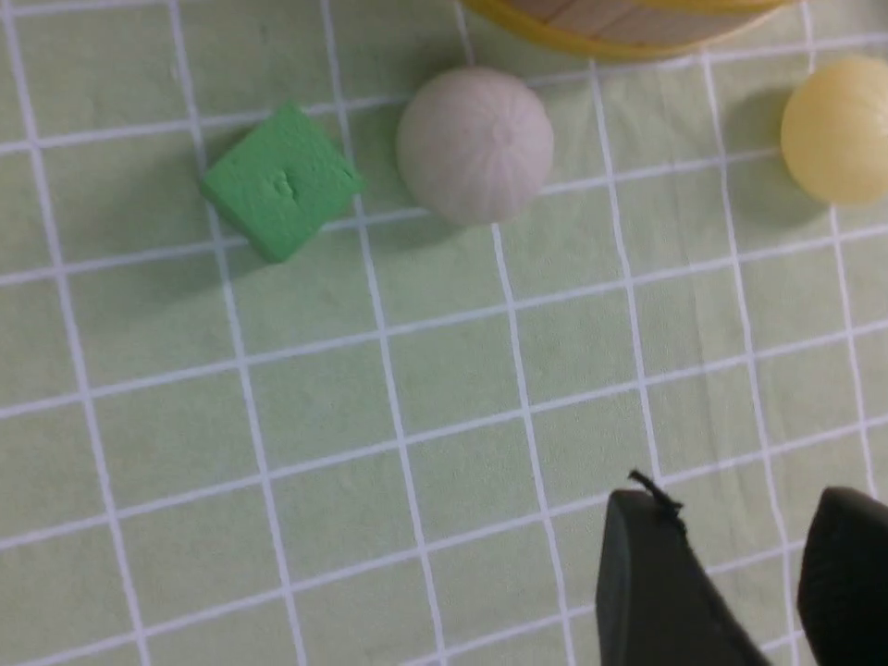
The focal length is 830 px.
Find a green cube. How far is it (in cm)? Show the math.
Pixel: (283, 183)
Edge pixels: (234, 225), (331, 141)
Size in pixels = √((331 - 234)² + (225 - 141)²) = 128 px
Real size ≈ 3.8 cm
Distance from the camera = focal length × real size / size in pixels = 830 × 3.8 / 128 = 24.6 cm
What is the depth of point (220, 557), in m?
0.276
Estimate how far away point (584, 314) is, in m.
0.309
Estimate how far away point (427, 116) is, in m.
0.263
